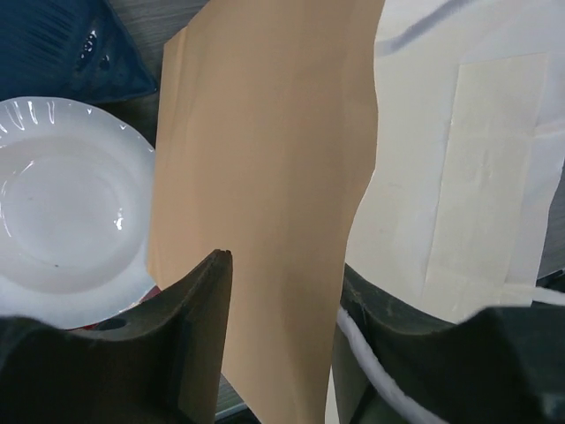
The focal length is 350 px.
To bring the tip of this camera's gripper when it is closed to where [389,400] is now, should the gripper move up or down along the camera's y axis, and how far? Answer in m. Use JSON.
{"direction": "down", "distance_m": 0.017}

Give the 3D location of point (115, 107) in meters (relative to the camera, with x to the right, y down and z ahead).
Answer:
(-0.167, -0.106, 0.341)

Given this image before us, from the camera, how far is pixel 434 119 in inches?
16.99

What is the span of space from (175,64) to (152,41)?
2.42 inches

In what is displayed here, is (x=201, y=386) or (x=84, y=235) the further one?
(x=84, y=235)

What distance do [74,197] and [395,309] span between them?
33.8 centimetres

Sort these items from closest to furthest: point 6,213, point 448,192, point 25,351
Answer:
1. point 25,351
2. point 6,213
3. point 448,192

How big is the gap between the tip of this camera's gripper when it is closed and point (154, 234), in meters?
0.209

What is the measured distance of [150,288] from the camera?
335 millimetres

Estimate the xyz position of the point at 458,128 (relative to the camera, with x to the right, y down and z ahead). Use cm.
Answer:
(22.7, -11.1, 44.6)

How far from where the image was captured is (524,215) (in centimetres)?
50.5

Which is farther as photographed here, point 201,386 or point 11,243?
point 11,243

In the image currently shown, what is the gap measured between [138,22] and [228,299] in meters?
0.317

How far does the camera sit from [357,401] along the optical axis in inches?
3.29

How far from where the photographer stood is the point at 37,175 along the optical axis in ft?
1.038

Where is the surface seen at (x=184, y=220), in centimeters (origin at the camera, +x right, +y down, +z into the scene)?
(-7.5, 0.5, 26.4)

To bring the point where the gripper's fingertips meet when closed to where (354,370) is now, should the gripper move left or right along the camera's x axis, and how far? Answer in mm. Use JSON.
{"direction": "right", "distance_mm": 21}

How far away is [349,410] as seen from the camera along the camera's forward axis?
0.093 m

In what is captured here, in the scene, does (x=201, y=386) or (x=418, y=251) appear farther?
(x=418, y=251)

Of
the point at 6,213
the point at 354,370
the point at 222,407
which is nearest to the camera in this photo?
the point at 354,370

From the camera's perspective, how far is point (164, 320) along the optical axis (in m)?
0.073

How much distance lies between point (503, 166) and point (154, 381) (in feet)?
1.779

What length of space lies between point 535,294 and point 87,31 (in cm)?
66.8

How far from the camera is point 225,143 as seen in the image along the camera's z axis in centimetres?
21.1

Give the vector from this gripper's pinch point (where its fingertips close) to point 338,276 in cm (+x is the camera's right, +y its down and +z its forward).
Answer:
(2.1, 0.2, -3.7)

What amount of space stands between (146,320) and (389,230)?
40.2 cm

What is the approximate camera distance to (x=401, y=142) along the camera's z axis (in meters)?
0.422
